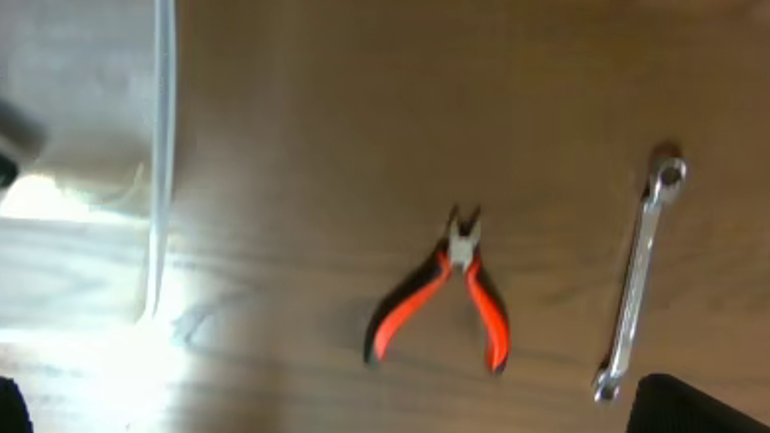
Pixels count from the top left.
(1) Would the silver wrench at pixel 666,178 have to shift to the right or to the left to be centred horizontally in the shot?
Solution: left
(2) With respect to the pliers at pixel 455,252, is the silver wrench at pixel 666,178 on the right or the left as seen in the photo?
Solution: right
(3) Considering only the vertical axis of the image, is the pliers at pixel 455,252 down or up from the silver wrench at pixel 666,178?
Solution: down
